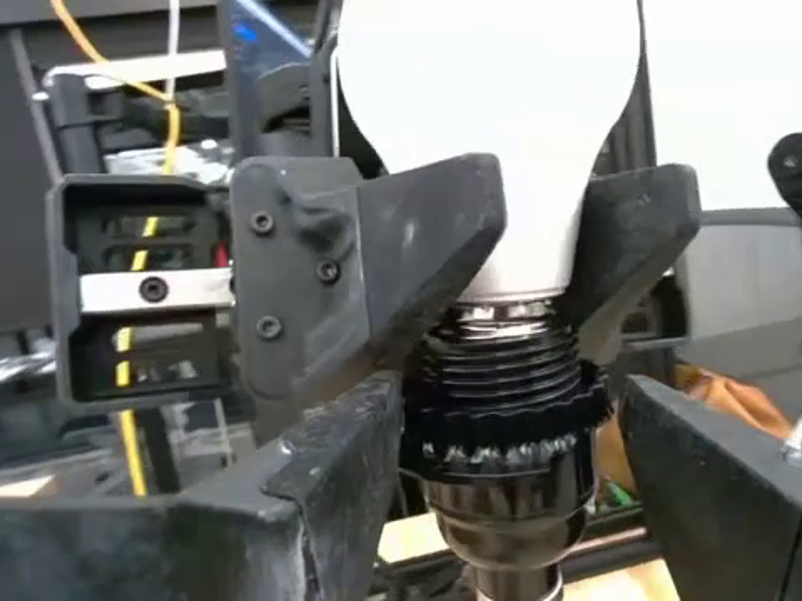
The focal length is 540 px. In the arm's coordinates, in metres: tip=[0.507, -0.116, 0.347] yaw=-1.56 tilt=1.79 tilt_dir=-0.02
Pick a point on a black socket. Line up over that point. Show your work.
Black socket: pixel (497, 438)
Spot straight below the gripper: (497, 399)
Gap right in the picture ≈ -0.001 m
Gap up in the picture ≈ -0.005 m
Picture right, in the arm's axes = (cos(yaw), sin(yaw)) = (cos(-1.56), sin(-1.56)) = (0.011, -1.000)
Picture up, in the arm's axes = (-sin(yaw), cos(yaw)) = (1.000, 0.011)
Move = gap right × picture right + gap up × picture up = -0.001 × (0.011, -1.000) + (-0.005) × (1.000, 0.011) = (-0.005, 0.001) m
New position = tip + move = (0.507, -0.116) + (-0.005, 0.001) = (0.502, -0.115) m
Distance to move = √((-0.005)² + 0.001²) = 0.005 m
Lined up already (within 0.02 m)? 0.005 < 0.02, so yes
